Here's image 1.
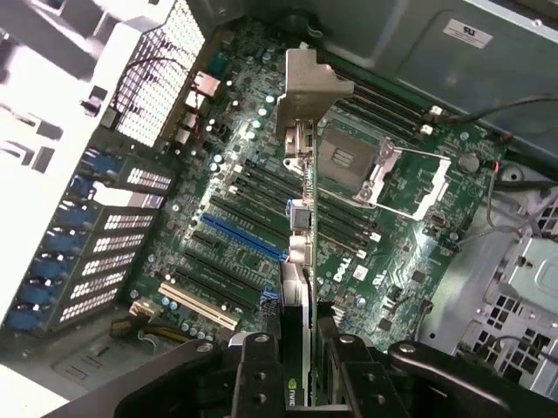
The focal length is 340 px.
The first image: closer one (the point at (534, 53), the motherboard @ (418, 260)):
the point at (534, 53)
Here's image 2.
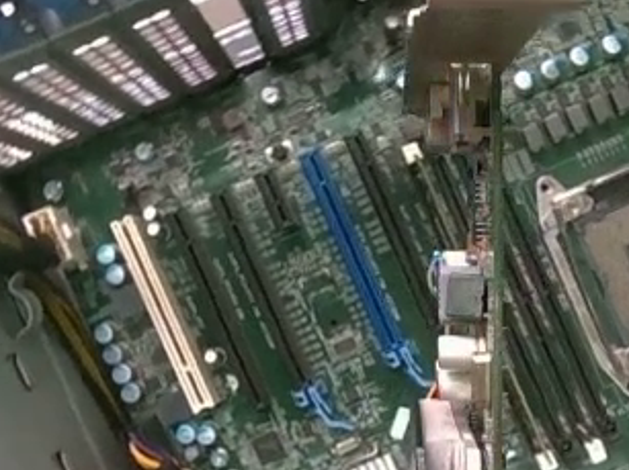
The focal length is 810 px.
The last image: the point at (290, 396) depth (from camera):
34.4 cm
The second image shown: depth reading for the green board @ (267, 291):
34.0 cm
